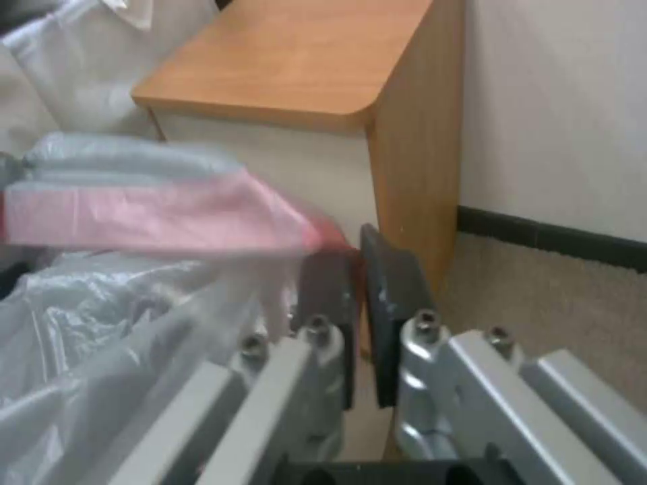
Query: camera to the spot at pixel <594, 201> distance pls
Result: 585 millimetres
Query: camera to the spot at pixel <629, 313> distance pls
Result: 567 millimetres
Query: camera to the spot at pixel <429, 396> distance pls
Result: 91 millimetres
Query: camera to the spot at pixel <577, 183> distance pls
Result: 581 millimetres
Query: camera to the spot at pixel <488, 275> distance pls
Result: 674 millimetres
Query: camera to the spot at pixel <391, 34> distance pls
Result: 366 millimetres
